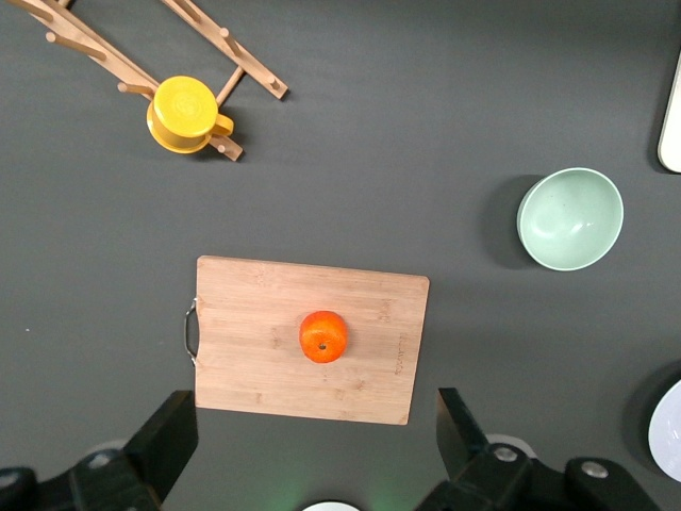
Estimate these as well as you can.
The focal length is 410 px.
- Where along the depth axis is pixel <300, 246>, counting from the camera?
A) 1.61 m
B) 2.65 m
C) 0.98 m
D) 0.59 m
- D
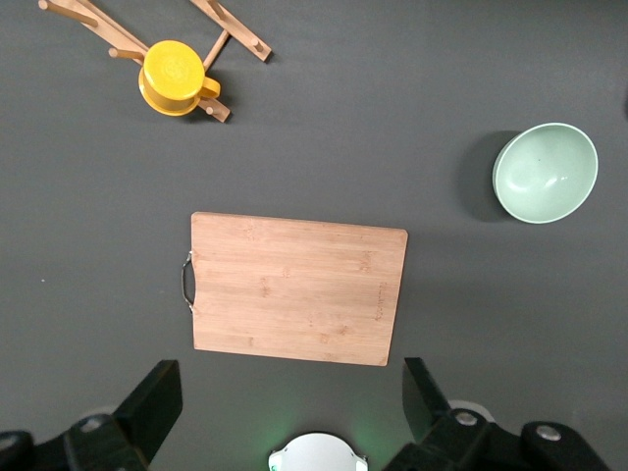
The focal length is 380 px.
- Where along the depth axis is pixel <260, 84>, counting from the camera?
A) 0.53 m
B) 4.46 m
C) 1.08 m
D) 2.20 m
- A
